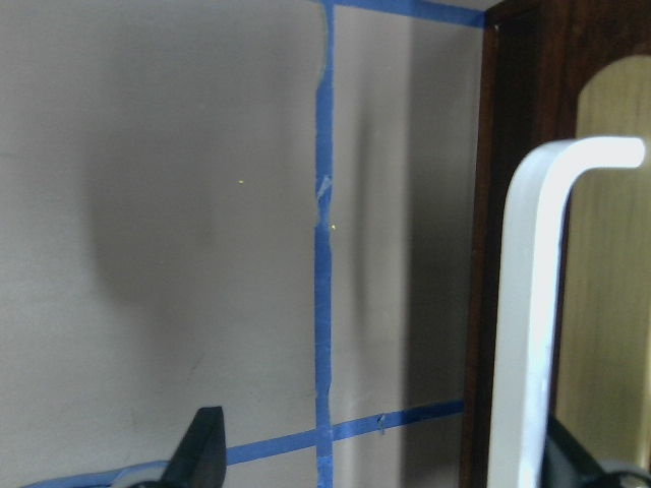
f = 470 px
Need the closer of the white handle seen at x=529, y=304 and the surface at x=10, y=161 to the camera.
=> the white handle seen at x=529, y=304
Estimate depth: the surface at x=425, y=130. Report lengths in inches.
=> approximately 10.9 in
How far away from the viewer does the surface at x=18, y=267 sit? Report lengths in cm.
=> approximately 20.9 cm
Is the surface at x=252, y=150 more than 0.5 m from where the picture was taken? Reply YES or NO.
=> NO
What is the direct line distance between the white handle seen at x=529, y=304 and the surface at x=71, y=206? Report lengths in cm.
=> approximately 19.4 cm
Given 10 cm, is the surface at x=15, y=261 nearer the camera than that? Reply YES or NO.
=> NO
